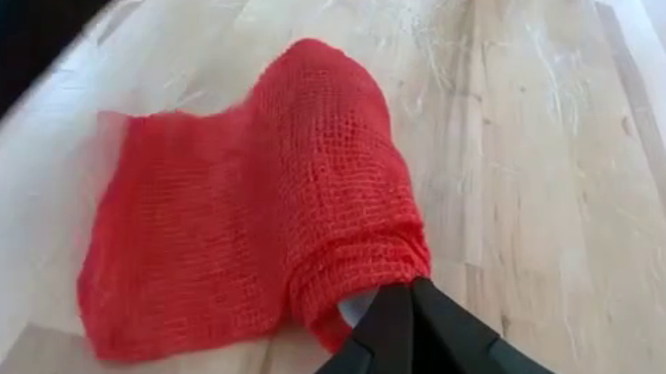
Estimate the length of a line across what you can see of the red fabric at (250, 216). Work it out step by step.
Real size ~ 9.9 cm
Endpoints: (81, 272), (405, 166)
Size in the image = sqrt((405 - 81)**2 + (272 - 166)**2) = 341 px
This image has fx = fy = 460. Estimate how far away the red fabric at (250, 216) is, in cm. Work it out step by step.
Distance = focal length * real size / size in the image = 460 * 9.9 / 341 = 13.4 cm
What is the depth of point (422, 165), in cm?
19.1
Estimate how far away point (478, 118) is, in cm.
21.8
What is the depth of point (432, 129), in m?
0.206
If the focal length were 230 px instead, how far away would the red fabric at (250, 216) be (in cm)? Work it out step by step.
Distance = focal length * real size / size in the image = 230 * 9.9 / 341 = 6.7 cm
